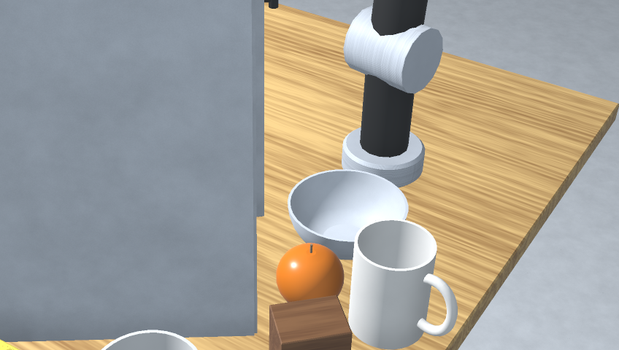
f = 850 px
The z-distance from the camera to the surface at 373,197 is 38 inches.
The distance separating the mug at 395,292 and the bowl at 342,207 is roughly 9 inches.
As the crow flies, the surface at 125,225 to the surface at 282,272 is 7 inches.
